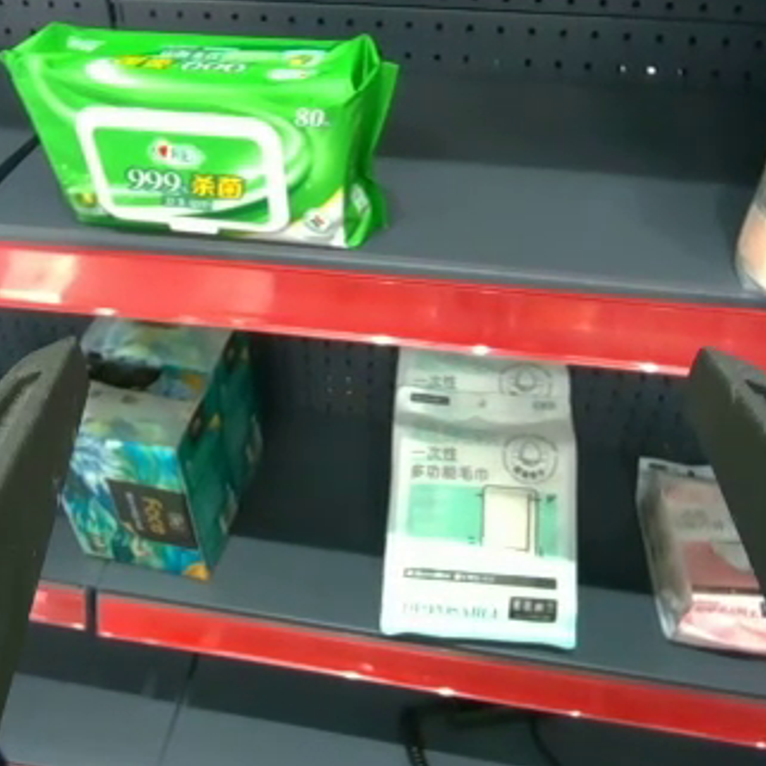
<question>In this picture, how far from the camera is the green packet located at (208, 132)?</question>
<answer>about 15.4 in</answer>
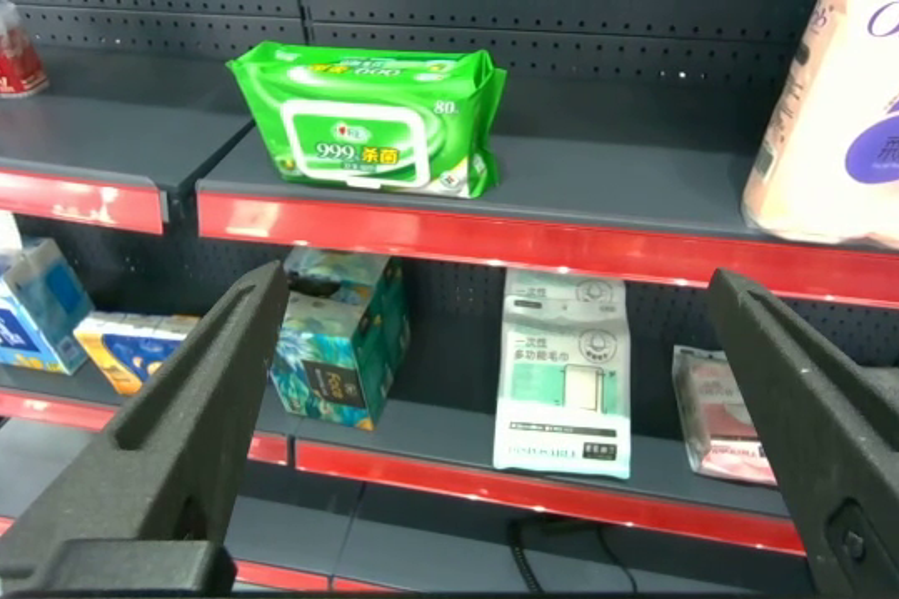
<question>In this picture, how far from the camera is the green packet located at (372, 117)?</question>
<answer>about 15.5 in</answer>
